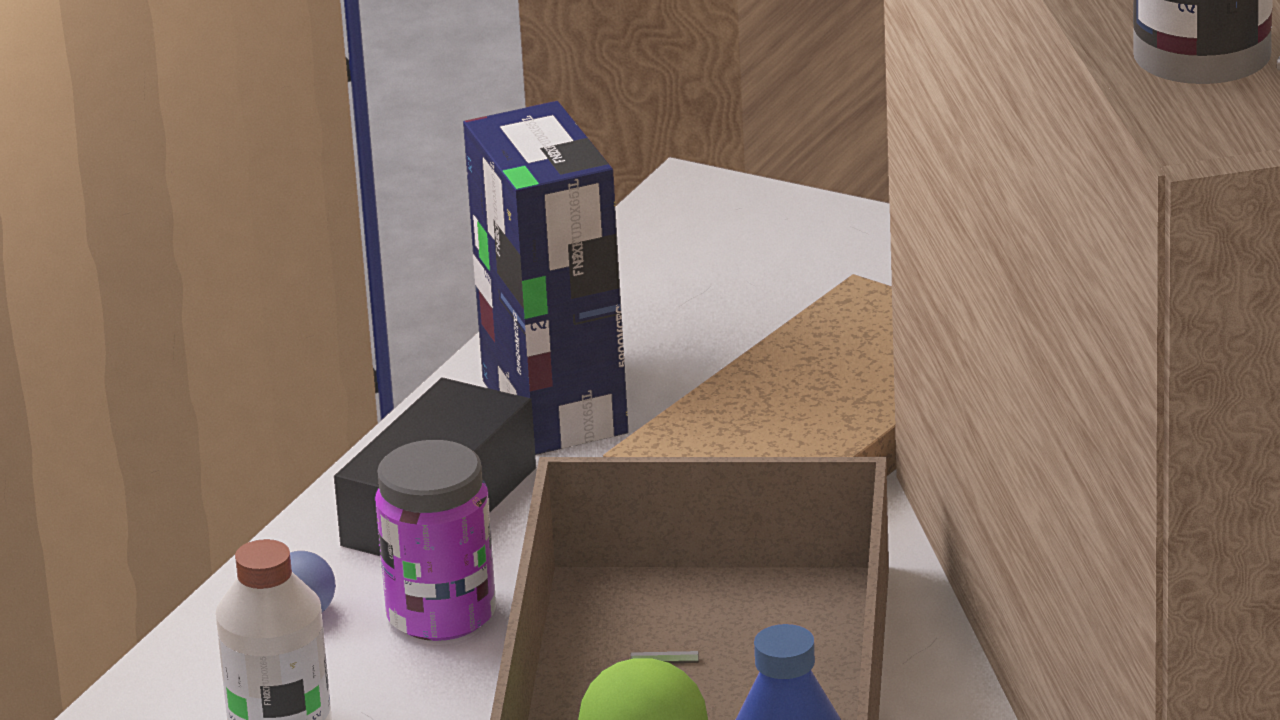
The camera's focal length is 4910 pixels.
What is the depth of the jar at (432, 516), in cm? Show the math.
Real span: about 11.5 cm
Edges: (427, 440), (442, 640)
Span in pixels = sqrt((442 - 427)^2 + (640 - 440)^2) = 201 px
Distance = focal length * real span / span in pixels = 4910 * 11.5 / 201 = 280.9 cm
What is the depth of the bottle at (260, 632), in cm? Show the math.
Real span: about 5.7 cm
Edges: (218, 637), (322, 626)
Span in pixels = sqrt((322 - 218)^2 + (637 - 626)^2) = 105 px
Distance = focal length * real span / span in pixels = 4910 * 5.7 / 105 = 266.5 cm
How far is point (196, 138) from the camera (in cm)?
326.4
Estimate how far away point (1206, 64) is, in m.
2.330
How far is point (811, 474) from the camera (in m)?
2.817
